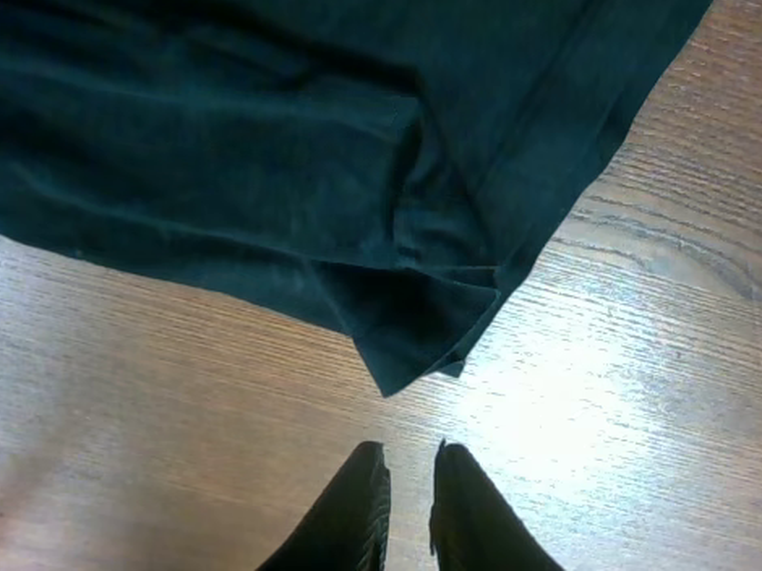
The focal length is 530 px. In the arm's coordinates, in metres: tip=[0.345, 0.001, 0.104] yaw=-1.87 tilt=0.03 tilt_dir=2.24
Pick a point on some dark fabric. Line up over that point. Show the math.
Dark fabric: pixel (315, 150)
Where the gripper would land: (416, 243)
Error right in the image ~ -0.035 m
Error up in the image ~ 0.033 m
Image right, in the arm's axes = (cos(yaw), sin(yaw)) = (cos(-1.87), sin(-1.87)) = (-0.295, -0.956)
Image up, in the arm's axes = (-sin(yaw), cos(yaw)) = (0.956, -0.295)
Move = error right * image right + error up * image up = -0.035 * (-0.295, -0.956) + 0.033 * (0.956, -0.295) = (0.042, 0.024) m
Target = tip + move = (0.345, 0.001) + (0.042, 0.024) = (0.387, 0.025) m
Length of the move = sqrt(0.042**2 + 0.024**2) = 0.048 m
Lined up before the move (within 0.02 m)? 0.048 >= 0.02, so no
